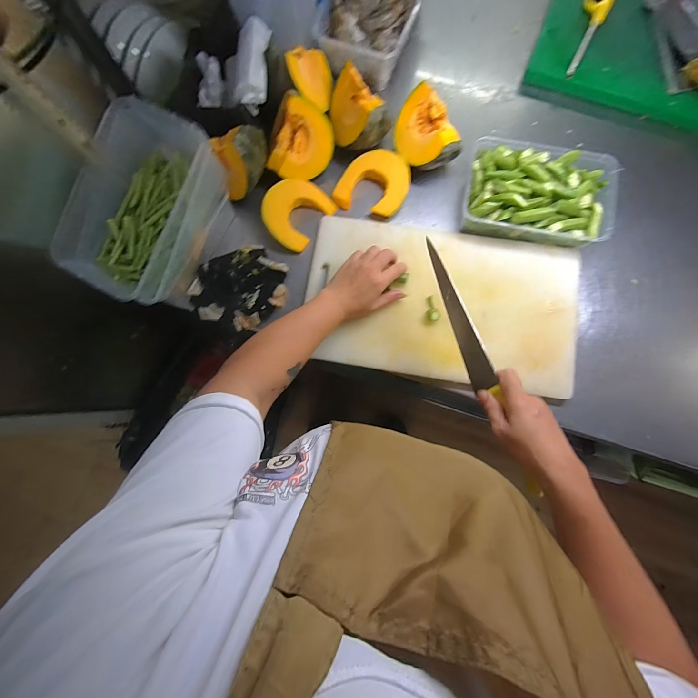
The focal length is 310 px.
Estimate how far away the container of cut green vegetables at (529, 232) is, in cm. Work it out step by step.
Opposite edges: (465, 182), (616, 205)
Actual span ≈ 24.5 cm
Span in pixels = √((616 − 465)² + (205 − 182)²) = 153 px
Depth = focal length × actual span ÷ span in pixels = 310 × 24.5 ÷ 153 = 49.6 cm
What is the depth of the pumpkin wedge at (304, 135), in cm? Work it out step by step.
Opposite edges: (291, 91), (291, 179)
Actual span ≈ 14.2 cm
Span in pixels = 179 − 91 = 88 px
Depth = focal length × actual span ÷ span in pixels = 310 × 14.2 ÷ 88 = 50.0 cm
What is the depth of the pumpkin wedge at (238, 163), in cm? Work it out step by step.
Opposite edges: (230, 129), (251, 190)
Actual span ≈ 10.2 cm
Span in pixels = √((251 − 230)² + (190 − 129)²) = 65 px
Depth = focal length × actual span ÷ span in pixels = 310 × 10.2 ÷ 65 = 48.6 cm
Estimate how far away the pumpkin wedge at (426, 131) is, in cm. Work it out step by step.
Opposite edges: (413, 88), (449, 161)
Actual span ≈ 13.5 cm
Span in pixels = √((449 − 413)² + (161 − 88)²) = 81 px
Depth = focal length × actual span ÷ span in pixels = 310 × 13.5 ÷ 81 = 51.7 cm
